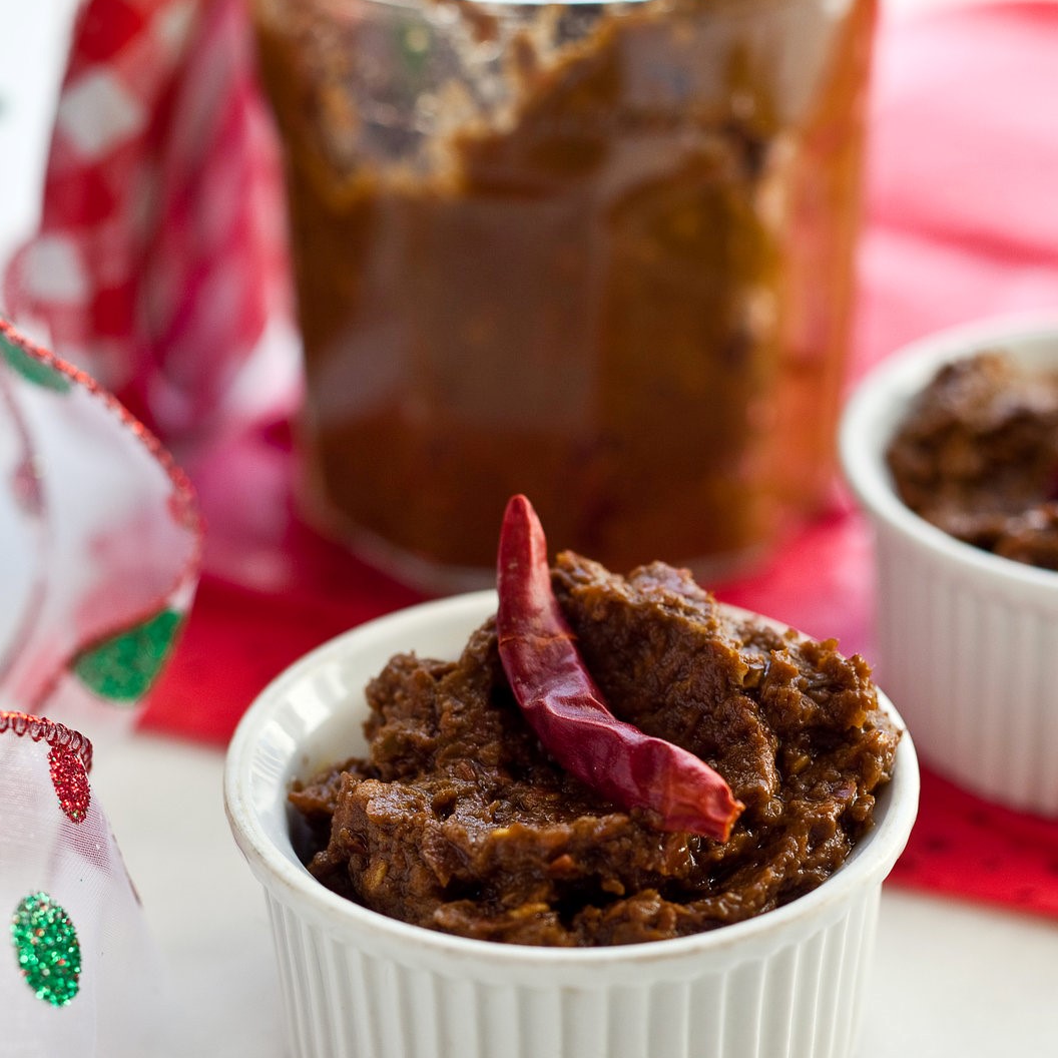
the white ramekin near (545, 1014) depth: 348 mm
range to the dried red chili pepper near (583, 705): 363 mm
